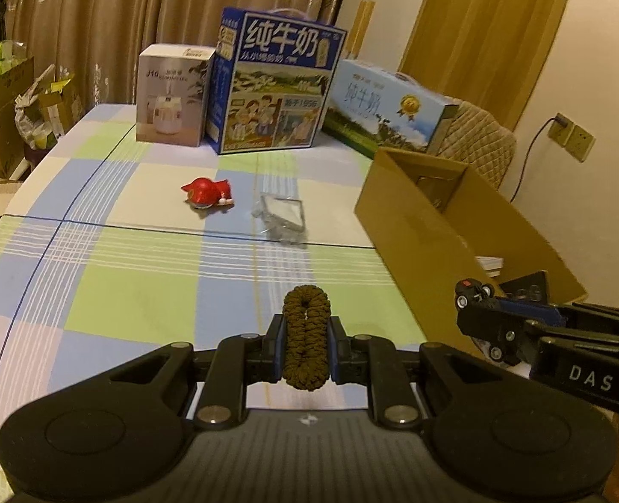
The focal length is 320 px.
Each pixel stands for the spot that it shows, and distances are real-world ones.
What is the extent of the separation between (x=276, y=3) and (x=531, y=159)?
4.067ft

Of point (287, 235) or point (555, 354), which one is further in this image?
point (287, 235)

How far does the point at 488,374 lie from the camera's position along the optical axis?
0.072 meters

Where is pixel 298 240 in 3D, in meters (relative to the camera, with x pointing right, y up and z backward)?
(-0.016, 0.016, -0.452)

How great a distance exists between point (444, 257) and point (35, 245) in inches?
20.37

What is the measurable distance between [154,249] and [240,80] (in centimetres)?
31.8

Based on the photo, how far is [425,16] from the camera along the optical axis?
0.609m

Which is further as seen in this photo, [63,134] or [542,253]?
[63,134]

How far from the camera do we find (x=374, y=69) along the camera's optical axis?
0.644 meters

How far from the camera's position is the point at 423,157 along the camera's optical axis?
1.606ft

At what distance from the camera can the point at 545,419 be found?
0.048m

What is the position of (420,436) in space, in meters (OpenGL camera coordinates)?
(0.023, -0.038, -0.055)

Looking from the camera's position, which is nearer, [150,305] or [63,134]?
[150,305]

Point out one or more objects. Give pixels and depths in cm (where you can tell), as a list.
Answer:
- red figurine (207, 192): 42.4 cm
- checked tablecloth (146, 264): 35.0 cm
- clear plastic packet (282, 213)
- white box (174, 96): 48.8 cm

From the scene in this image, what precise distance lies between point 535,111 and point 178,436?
46.05 inches

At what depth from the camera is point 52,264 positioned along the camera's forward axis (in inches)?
11.86

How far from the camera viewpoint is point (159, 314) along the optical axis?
1.015ft

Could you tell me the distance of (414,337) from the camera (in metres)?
0.377
